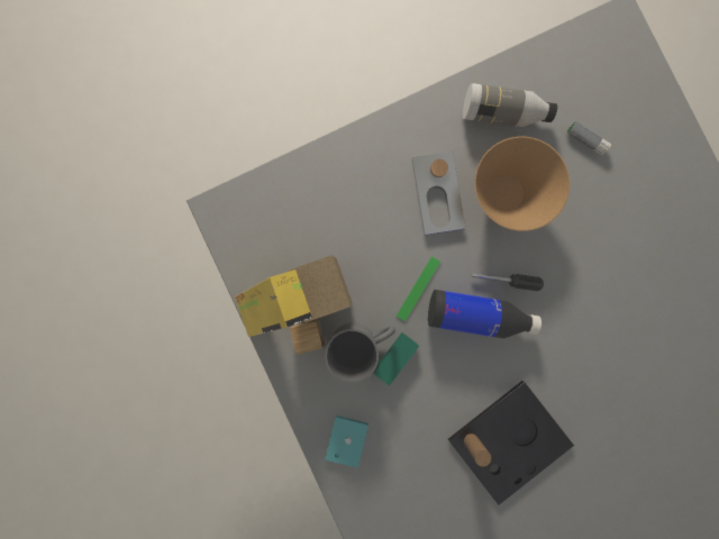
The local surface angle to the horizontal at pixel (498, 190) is 0 degrees.
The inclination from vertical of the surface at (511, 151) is 30 degrees.
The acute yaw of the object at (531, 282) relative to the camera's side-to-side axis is 8 degrees.
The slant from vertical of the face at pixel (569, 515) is 90 degrees.
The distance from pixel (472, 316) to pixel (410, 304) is 4 inches.
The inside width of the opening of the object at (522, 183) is 6 inches.
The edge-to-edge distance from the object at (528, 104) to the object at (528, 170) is 2 inches.
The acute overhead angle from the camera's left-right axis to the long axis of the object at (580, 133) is 34 degrees.
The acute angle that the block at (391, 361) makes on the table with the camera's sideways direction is 53 degrees.
